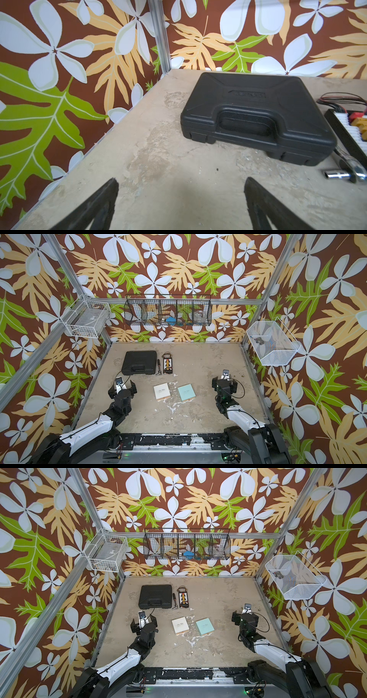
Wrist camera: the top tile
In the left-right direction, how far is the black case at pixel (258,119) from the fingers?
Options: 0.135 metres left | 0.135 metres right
0.135 metres right
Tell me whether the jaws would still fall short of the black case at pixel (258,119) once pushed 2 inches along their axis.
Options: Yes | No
Yes
